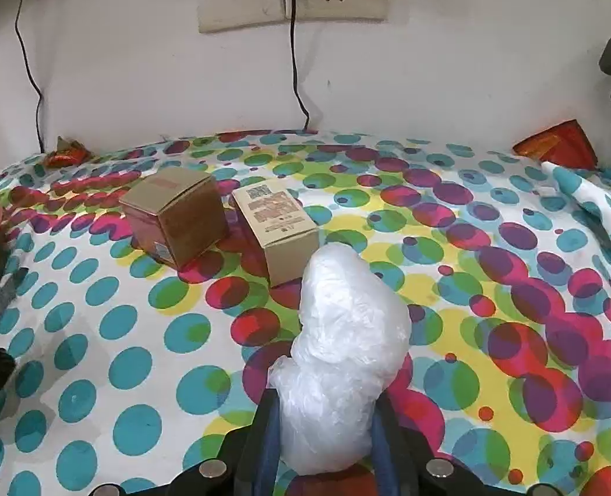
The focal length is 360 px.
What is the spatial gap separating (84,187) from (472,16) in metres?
0.402

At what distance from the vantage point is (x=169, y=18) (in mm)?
288

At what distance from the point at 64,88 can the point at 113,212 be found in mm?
240

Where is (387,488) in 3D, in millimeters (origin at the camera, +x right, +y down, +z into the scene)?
(19, 56, 68)

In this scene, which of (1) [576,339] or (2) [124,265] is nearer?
(1) [576,339]

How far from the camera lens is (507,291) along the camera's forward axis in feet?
0.552

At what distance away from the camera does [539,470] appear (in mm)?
95

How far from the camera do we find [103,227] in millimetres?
254

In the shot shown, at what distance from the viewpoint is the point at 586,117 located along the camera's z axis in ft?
0.849

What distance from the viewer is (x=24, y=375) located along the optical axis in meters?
0.150

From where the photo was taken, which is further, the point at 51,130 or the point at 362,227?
the point at 51,130

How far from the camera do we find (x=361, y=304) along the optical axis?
0.107m

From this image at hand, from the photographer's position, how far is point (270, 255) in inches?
6.73

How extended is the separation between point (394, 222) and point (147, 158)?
268mm

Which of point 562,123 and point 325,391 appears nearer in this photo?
point 325,391

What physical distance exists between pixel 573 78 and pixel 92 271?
431mm

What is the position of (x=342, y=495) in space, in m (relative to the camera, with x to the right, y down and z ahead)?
(0.012, 0.085, 0.102)

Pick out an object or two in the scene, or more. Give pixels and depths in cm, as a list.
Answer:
- white crumpled plastic bag (349,350): 10.0 cm
